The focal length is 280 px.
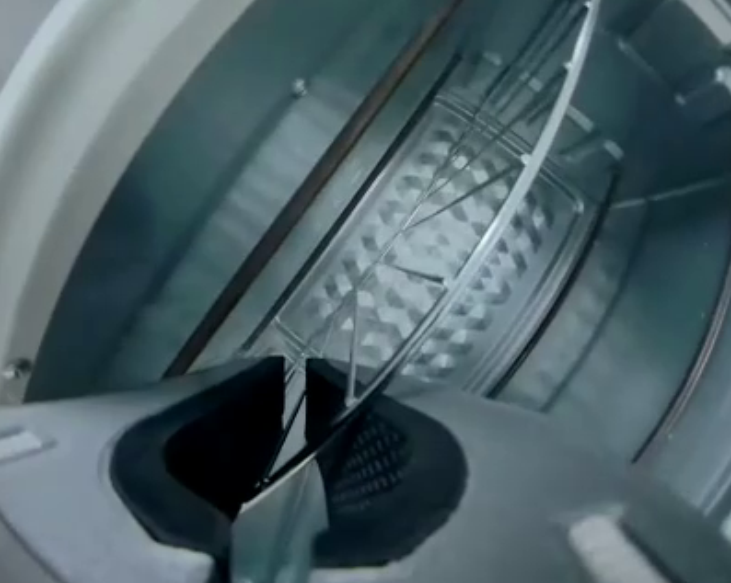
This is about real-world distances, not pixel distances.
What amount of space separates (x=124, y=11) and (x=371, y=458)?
0.398 feet

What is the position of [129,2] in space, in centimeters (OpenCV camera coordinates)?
(-3.2, -4.1, 1.6)

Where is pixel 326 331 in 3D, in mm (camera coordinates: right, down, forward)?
(-39, 42, 289)

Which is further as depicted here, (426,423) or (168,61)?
(426,423)

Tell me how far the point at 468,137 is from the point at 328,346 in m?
0.257

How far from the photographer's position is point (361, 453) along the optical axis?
3.54 inches

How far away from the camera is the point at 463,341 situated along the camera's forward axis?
0.942 feet

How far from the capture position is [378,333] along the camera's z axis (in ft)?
0.944

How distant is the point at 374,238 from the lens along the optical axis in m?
0.275

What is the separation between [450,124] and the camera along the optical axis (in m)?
0.253

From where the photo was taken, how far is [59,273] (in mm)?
32

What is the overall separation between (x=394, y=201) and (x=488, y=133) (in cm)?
12.2

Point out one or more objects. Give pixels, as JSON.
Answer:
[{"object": "wire rack", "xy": [488, 199]}]

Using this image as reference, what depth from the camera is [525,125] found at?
0.754 feet

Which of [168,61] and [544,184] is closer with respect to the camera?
[168,61]

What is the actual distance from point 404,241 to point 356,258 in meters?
0.050

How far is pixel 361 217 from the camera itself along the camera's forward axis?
271 mm
